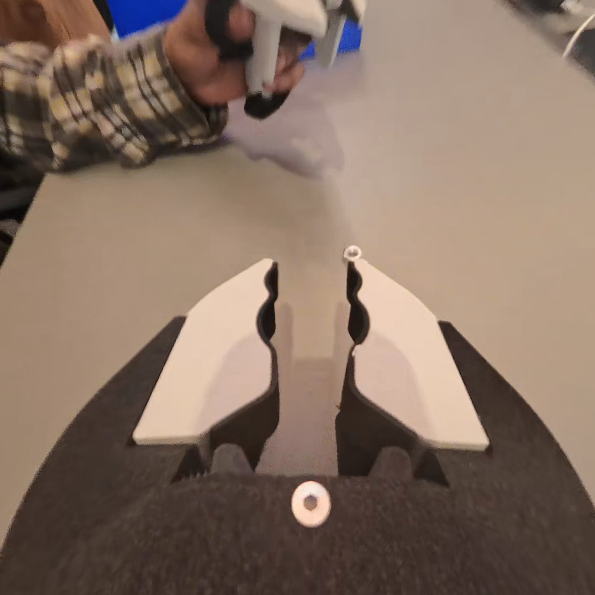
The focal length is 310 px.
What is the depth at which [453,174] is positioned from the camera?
267 millimetres

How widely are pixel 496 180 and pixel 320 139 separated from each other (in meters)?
0.168

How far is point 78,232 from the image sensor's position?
29.0 cm

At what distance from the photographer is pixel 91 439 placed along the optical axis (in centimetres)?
6.4

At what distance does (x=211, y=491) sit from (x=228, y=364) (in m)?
0.031

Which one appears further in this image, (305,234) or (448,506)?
(305,234)

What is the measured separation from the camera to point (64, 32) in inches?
21.97

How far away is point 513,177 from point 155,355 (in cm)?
30.4

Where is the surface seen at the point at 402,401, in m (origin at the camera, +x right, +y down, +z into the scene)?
(0.023, 0.023, 0.070)

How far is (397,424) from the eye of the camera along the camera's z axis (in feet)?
0.213

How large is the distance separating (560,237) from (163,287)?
0.301m

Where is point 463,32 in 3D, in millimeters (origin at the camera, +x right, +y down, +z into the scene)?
(213, -341, 382)

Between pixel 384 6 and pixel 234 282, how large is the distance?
1.832ft

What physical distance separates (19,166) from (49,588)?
46.7 cm

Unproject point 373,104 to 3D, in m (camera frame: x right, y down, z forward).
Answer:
(0.083, -0.211, 0.331)

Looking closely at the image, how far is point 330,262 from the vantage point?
0.239 m

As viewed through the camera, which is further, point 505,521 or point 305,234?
point 305,234

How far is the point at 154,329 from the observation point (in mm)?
231

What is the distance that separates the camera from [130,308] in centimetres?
24.3

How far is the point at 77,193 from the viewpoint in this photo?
1.039 ft
